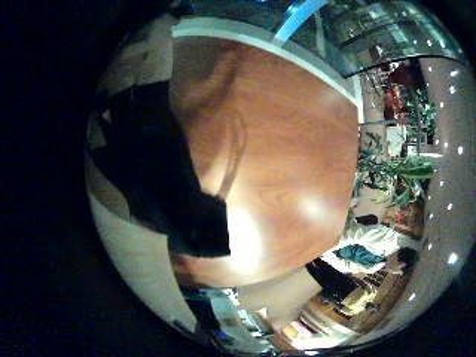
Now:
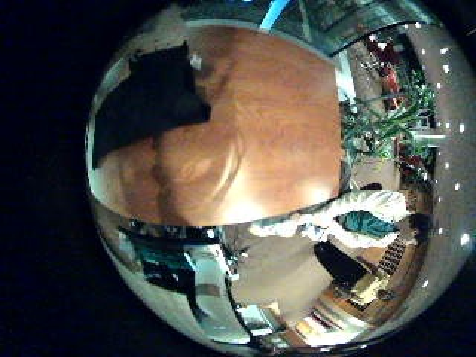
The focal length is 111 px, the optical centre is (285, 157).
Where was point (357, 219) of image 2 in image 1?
[351, 250]
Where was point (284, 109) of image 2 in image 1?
[306, 186]
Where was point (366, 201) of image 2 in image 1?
[362, 238]
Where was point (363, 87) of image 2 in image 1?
[369, 106]
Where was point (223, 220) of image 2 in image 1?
[240, 282]
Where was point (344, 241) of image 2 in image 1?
[336, 267]
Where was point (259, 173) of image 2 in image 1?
[274, 251]
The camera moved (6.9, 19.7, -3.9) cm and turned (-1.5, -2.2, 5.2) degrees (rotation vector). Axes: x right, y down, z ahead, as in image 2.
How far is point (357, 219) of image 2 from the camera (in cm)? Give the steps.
In image 1: (351, 250)
Lens distortion: too large to triangulate
Depth by eye ≈ 63.9 cm
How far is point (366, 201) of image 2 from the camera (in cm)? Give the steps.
In image 1: (362, 238)
Lens distortion: too large to triangulate
Depth by eye ≈ 52.5 cm
